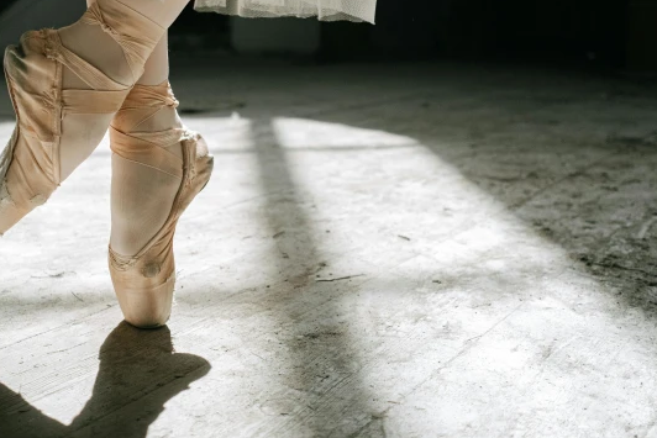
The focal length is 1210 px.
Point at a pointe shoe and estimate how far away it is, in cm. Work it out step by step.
Location: (193, 173)
Endpoints: (146, 326), (166, 82)
Size in pixels = sqrt((166 - 146)**2 + (326 - 82)**2) = 245 px
True size ~ 28.0 cm
Distance from the camera = focal length * true size / size in pixels = 1210 * 28.0 / 245 = 138.3 cm
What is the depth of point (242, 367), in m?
1.333
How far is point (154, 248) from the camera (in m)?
1.374
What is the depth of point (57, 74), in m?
1.262
